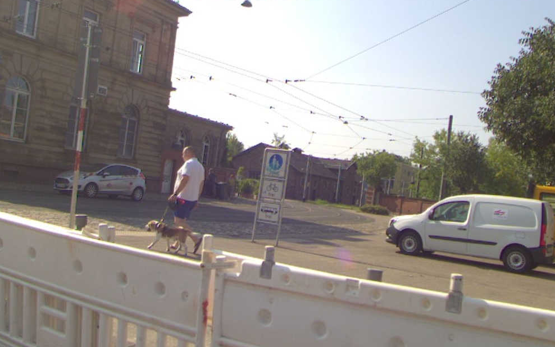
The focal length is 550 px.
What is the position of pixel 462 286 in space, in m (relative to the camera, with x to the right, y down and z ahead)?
(3.30, 1.94, 9.99)

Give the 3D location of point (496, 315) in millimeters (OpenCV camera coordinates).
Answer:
(2870, 1796, 7360)

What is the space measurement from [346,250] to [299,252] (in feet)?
8.32

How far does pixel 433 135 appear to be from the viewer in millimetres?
64063

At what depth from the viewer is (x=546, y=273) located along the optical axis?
1413cm

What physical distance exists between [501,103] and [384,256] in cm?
888

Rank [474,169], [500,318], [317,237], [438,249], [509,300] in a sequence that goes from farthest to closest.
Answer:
[474,169], [317,237], [438,249], [509,300], [500,318]

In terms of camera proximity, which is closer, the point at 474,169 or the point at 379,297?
the point at 379,297

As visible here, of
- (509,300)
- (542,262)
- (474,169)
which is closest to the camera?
(509,300)

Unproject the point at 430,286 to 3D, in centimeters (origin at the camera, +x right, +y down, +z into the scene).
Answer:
(253, 181, 927)

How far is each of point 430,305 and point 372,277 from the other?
6.45ft

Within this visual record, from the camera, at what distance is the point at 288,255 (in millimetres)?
11014

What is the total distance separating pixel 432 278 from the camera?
10.5 meters

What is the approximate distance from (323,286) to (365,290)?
63 centimetres

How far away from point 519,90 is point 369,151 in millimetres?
38245

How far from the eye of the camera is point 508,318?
7.30 m

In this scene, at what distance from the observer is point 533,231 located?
1354 cm

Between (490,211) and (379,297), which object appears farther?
(490,211)

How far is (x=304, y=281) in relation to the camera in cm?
813

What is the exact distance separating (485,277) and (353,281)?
4668mm

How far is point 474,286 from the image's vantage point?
1015 centimetres

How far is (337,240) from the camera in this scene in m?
17.3

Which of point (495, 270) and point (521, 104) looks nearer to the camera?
point (495, 270)
